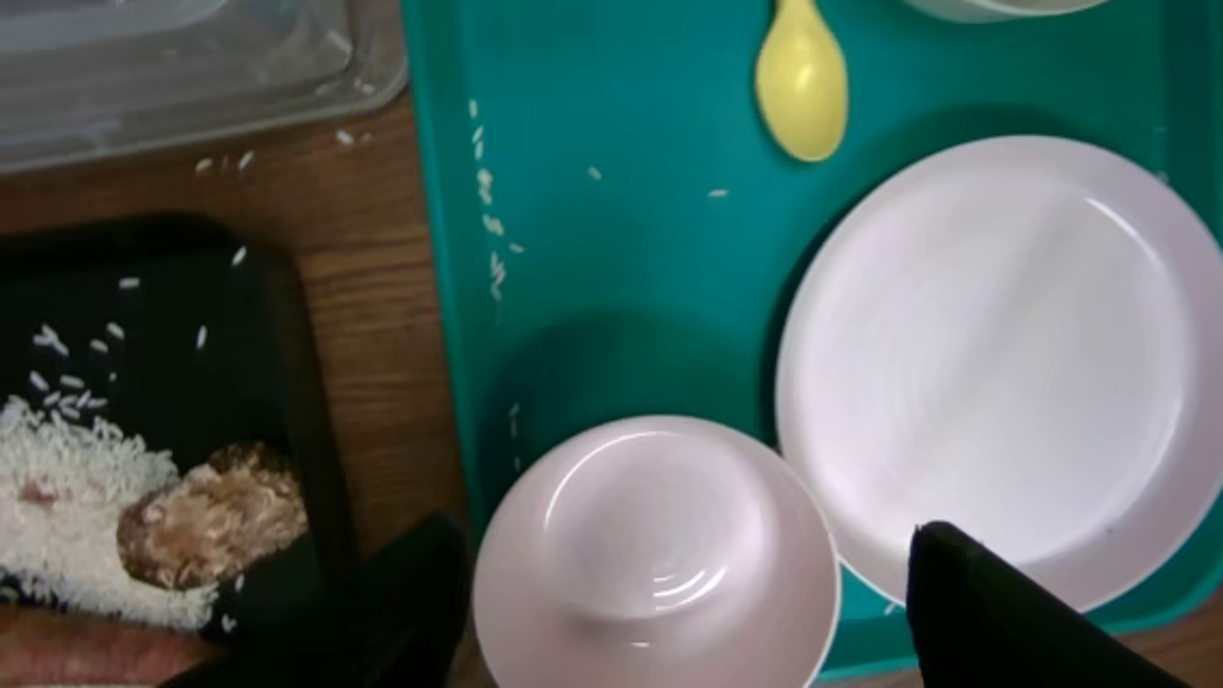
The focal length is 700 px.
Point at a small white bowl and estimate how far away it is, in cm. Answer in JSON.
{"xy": [658, 568], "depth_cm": 26.3}
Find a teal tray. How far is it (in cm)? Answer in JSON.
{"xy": [587, 16], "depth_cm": 25.9}
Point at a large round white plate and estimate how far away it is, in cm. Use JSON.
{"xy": [1014, 367], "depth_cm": 28.0}
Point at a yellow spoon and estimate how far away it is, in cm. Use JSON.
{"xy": [803, 76], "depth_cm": 25.5}
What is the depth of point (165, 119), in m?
0.239
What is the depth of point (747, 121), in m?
0.266
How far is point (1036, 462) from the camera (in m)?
0.283
